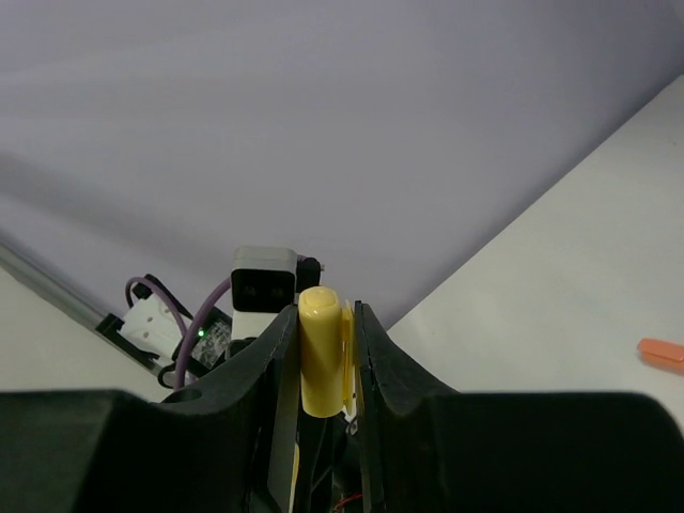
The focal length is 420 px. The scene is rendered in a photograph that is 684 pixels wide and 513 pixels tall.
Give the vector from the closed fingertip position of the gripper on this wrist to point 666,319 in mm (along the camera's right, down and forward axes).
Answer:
(321, 39, 260)

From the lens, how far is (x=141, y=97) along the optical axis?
0.631m

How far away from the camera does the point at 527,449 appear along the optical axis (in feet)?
0.102

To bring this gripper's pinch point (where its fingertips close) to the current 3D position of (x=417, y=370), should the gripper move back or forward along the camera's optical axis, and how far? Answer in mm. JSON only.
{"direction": "back", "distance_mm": 61}

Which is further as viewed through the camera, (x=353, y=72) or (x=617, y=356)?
(x=353, y=72)

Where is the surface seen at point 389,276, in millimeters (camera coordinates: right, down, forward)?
(83, 30, 773)

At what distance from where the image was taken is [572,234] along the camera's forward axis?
1.946 feet

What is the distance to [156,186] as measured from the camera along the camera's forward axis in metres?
0.684

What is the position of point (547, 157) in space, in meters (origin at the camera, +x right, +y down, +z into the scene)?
(0.345, -0.173, 0.710)

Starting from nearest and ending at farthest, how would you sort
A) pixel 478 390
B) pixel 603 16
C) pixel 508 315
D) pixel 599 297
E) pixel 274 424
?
pixel 274 424 → pixel 599 297 → pixel 478 390 → pixel 508 315 → pixel 603 16

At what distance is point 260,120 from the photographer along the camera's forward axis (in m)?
0.659

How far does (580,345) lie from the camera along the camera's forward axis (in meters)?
0.460

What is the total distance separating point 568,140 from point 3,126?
894mm

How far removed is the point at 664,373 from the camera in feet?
1.235

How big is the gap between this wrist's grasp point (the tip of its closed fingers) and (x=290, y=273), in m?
0.128

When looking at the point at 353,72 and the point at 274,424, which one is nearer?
the point at 274,424

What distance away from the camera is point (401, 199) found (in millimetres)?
722

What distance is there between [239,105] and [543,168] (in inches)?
20.16

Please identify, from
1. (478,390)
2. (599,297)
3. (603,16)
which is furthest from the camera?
(603,16)

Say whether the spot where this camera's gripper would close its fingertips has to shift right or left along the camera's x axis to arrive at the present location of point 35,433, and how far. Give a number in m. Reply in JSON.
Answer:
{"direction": "left", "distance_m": 0.019}

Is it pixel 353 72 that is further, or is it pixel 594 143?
pixel 594 143

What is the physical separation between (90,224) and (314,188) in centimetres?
38.1

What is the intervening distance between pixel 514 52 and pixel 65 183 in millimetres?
739

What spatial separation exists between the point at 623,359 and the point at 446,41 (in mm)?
501

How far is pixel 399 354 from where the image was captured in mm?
97

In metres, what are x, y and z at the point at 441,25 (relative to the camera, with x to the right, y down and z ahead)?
(0.147, -0.352, 0.629)

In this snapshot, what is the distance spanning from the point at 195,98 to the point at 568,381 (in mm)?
626
